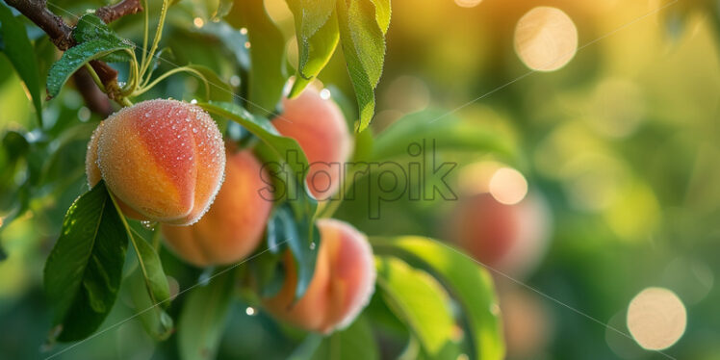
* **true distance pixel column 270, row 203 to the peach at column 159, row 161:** 0.141 meters
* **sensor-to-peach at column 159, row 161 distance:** 0.565 meters
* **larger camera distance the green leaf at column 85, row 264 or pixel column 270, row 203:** pixel column 270, row 203
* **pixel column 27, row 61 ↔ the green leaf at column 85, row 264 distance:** 0.116 meters
